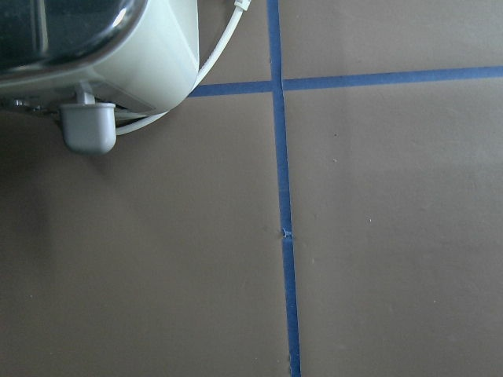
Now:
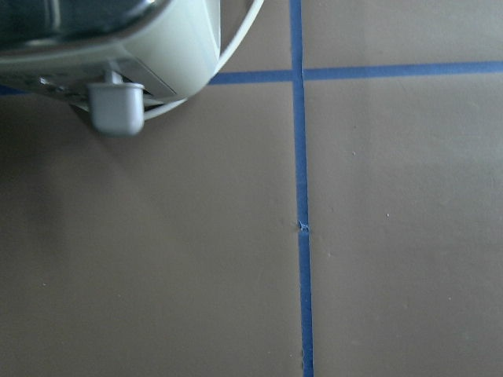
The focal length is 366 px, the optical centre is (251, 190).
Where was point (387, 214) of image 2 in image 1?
[370, 220]
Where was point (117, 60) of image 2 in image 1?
[89, 82]
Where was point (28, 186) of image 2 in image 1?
[15, 200]
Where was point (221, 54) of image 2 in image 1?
[200, 67]
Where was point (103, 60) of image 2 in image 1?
[74, 82]
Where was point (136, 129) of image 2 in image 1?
[108, 146]
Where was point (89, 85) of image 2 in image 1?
[62, 106]
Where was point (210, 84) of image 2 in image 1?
[191, 96]
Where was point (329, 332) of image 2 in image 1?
[315, 338]
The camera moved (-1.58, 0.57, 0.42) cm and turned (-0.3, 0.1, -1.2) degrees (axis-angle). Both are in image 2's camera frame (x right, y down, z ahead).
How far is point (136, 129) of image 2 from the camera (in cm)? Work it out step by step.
Match in image 1: (108, 146)
Lens distortion: small
Without the rotation = (108, 146) rotated by (0.3, -0.1, 1.2) degrees = (108, 141)
Parallax in x = 108 - 136 = -28 px
Pixels from centre = 108 - 251 = -143 px
Depth = (focal length * move right - pixels from centre * move ahead) / parallax = (366 * (-1.58) - (-143) * 0.42) / (-28) = (-578.28 - (-60.06)) / (-28) = -518.22 / (-28) = 18.5 cm
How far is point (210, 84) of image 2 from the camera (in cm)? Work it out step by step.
Match in image 1: (191, 96)
Lens distortion: small
Without the rotation = (191, 96) rotated by (0.3, -0.1, 1.2) degrees = (192, 93)
Parallax in x = 192 - 210 = -18 px
Pixels from centre = 192 - 251 = -59 px
Depth = (focal length * move right - pixels from centre * move ahead) / parallax = (366 * (-1.58) - (-59) * 0.42) / (-18) = (-578.28 - (-24.78)) / (-18) = -553.5 / (-18) = 30.8 cm
